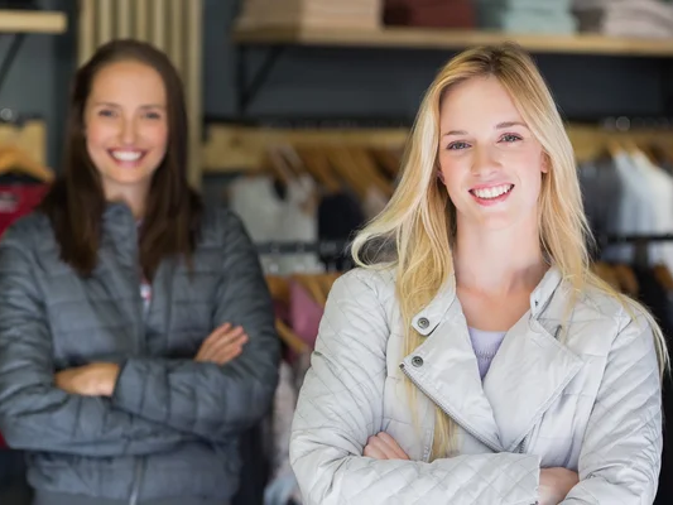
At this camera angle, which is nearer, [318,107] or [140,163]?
[140,163]

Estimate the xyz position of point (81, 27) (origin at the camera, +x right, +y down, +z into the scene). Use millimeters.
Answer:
(-842, -744, 4554)

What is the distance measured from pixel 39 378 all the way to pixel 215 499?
0.48 m

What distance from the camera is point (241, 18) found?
490 centimetres

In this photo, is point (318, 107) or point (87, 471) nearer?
point (87, 471)

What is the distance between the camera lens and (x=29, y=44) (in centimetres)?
478

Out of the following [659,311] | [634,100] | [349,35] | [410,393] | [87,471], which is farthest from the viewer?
[634,100]

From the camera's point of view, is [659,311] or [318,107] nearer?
[659,311]

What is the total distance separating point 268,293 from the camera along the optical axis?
3209mm

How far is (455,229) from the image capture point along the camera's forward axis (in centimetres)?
259

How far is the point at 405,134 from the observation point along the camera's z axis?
514 centimetres

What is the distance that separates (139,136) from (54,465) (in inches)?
30.1

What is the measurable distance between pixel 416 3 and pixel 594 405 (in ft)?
9.03

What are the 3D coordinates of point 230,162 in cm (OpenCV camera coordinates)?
(-38, -32, 495)

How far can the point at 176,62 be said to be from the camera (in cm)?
473

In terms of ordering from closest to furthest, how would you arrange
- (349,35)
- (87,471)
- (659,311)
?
(87,471) → (659,311) → (349,35)

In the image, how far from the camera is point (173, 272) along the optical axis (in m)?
3.13

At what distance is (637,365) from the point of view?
7.65 ft

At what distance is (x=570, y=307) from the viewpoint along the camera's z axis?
240 centimetres

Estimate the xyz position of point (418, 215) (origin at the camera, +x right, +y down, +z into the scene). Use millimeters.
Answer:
(150, -68, 2522)

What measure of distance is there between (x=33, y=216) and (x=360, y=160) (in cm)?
189

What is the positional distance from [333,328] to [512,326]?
1.03ft

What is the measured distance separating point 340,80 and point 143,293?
2.38 m
